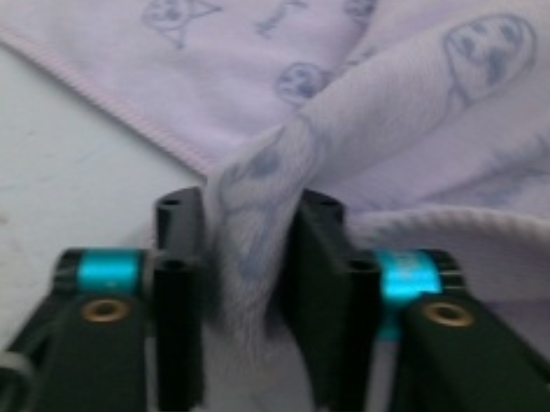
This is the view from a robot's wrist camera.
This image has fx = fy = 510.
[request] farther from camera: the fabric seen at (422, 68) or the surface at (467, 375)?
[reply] the fabric seen at (422, 68)
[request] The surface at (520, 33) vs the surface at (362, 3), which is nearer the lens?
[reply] the surface at (520, 33)
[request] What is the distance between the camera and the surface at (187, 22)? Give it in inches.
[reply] 8 in
